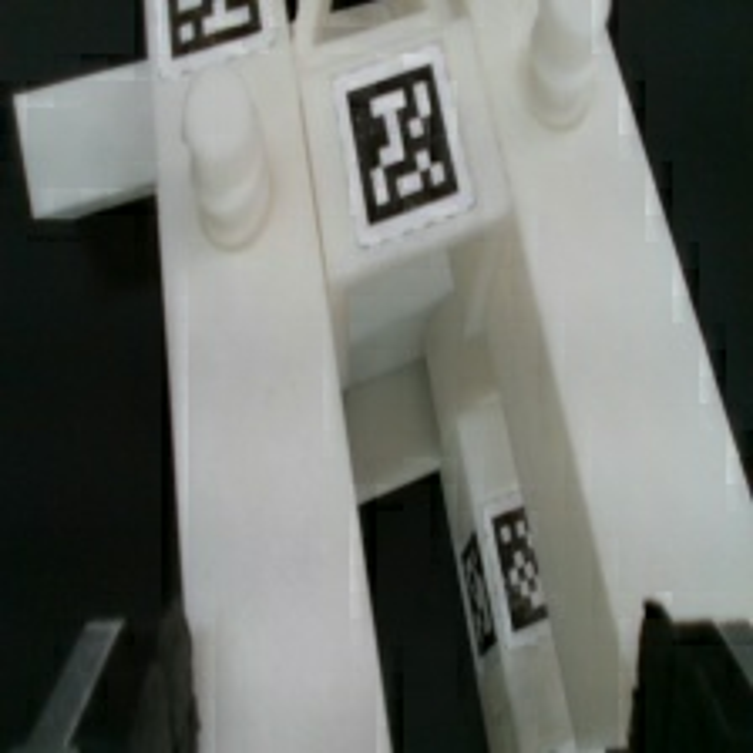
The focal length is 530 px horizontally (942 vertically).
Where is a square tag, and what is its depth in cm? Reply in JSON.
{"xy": [405, 166], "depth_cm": 13.3}
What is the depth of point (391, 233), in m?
0.130
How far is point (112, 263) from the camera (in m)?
0.200
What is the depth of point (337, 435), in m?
0.115
